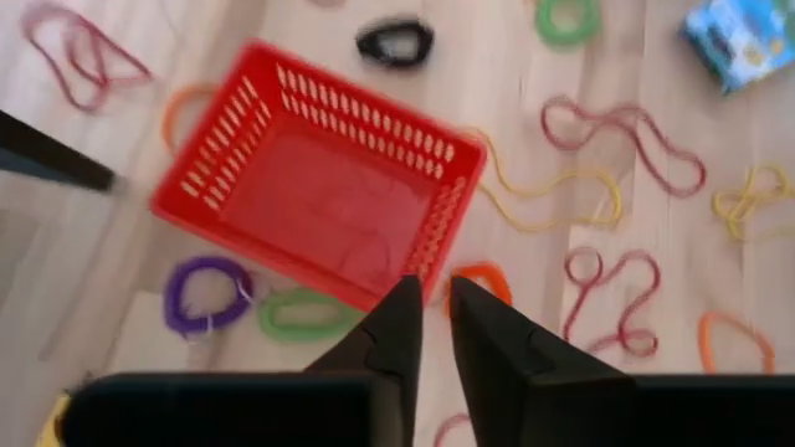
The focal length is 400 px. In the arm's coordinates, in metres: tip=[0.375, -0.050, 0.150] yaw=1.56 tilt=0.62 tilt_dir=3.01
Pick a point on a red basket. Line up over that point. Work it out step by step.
Red basket: pixel (321, 180)
Spot straight below the gripper: (397, 321)
Offset right in the image: about -0.053 m
Offset up in the image: about 0.092 m
Image right, in the arm's axes = (cos(yaw), sin(yaw)) = (cos(1.56), sin(1.56)) = (0.011, 1.000)
Image up, in the arm's axes = (-sin(yaw), cos(yaw)) = (-1.000, 0.011)
Move = offset right * image right + offset up * image up = -0.053 * (0.011, 1.000) + 0.092 * (-1.000, 0.011) = (-0.093, -0.052) m
Goal = tip + move = (0.375, -0.050) + (-0.093, -0.052) = (0.282, -0.102) m
Distance to move = sqrt((-0.093)^2 + (-0.052)^2) = 0.107 m
Lined up already (within 0.02 m)? 0.107 >= 0.02, so no
